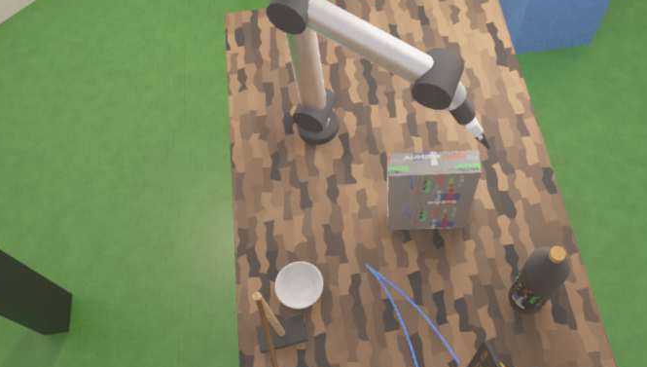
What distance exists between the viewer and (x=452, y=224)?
1540mm

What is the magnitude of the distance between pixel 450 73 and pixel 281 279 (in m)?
0.657

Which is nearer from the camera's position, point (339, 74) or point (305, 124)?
point (305, 124)

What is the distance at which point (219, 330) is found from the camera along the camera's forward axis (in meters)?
2.396

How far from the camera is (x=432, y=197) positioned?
1.396 m

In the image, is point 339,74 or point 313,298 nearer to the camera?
point 313,298

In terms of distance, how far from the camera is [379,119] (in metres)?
1.734

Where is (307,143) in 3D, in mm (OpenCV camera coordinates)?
(-44, -114, 1720)

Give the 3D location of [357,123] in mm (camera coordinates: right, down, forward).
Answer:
(98, -174, 1735)

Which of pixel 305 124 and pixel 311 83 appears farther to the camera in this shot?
pixel 305 124

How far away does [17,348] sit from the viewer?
2.443 m

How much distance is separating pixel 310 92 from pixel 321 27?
0.277m

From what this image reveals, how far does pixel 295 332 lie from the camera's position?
1465mm

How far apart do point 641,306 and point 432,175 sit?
1.475m

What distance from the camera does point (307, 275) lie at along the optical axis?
1.534 m

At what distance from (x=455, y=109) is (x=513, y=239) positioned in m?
0.412

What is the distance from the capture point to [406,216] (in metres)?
1.496
